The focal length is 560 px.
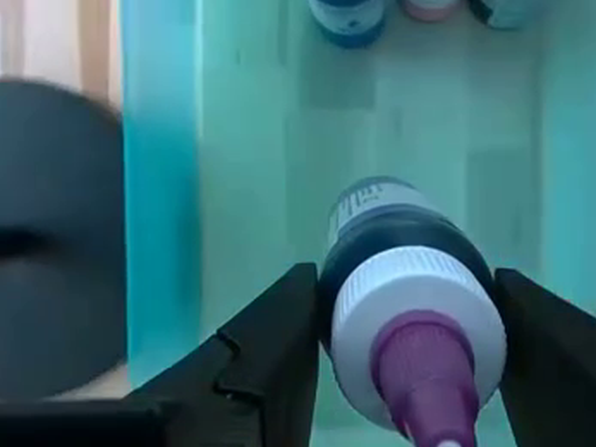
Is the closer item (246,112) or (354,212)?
(354,212)

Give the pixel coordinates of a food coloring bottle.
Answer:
[413,324]

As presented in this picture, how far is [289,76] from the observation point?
28.1cm

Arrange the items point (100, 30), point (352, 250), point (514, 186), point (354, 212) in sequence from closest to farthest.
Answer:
1. point (352, 250)
2. point (354, 212)
3. point (514, 186)
4. point (100, 30)

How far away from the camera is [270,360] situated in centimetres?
7.0

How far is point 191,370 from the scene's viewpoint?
0.069 m

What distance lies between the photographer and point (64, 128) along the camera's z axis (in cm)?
27.7

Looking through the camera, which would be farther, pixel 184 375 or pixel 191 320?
pixel 191 320

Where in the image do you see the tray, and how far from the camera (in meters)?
[569,196], 0.258 meters

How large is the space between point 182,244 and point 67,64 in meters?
0.112

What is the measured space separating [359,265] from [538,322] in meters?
0.030

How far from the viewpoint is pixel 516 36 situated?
0.851 ft

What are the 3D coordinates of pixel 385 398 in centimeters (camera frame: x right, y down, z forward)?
(1.3, 2.5, 7.9)

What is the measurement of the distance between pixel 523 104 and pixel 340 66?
9.2 centimetres

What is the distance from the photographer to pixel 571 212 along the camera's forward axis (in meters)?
0.258

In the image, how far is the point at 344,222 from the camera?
123 mm

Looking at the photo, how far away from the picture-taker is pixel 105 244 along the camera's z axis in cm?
27.4

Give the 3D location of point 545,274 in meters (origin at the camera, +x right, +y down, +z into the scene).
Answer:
(0.121, 0.025, 0.261)

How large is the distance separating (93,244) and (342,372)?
0.215 m

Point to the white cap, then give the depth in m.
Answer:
(351, 337), 0.085 m
